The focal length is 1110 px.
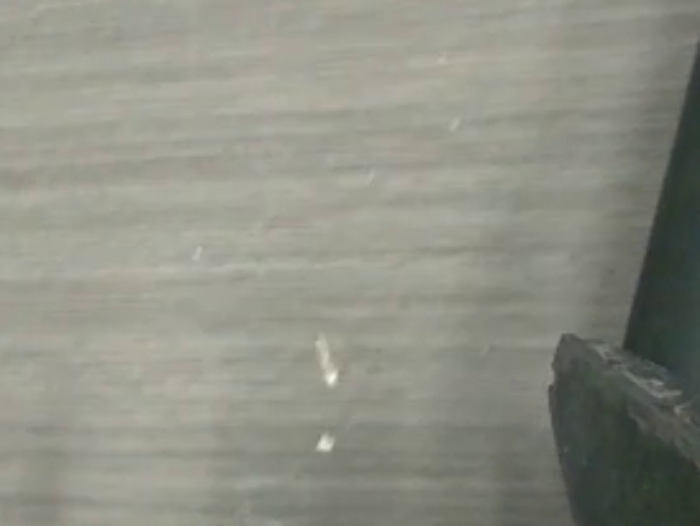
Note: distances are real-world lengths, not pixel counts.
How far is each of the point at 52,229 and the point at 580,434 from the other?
0.509ft

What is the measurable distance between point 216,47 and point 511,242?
9.1cm

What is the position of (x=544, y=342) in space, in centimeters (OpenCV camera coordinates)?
(3.9, 1.6, 22.8)

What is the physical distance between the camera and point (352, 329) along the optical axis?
0.23m

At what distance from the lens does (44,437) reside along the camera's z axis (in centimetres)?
23.4

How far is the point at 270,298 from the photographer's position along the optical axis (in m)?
0.24

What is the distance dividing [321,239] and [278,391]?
0.118 ft

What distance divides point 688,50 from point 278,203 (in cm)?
9.9

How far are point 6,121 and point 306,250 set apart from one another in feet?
0.29

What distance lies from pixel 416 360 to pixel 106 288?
72 mm

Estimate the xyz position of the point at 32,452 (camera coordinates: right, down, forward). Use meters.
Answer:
(-0.068, 0.040, 0.232)

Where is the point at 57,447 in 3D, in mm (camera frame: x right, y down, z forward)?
(-62, 39, 232)

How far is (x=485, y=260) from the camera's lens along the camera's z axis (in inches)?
9.38

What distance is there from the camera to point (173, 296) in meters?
0.24

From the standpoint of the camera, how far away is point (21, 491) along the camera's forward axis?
229mm

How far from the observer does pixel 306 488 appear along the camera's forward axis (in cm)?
22.1

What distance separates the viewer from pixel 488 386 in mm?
226

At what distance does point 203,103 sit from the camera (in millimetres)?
268
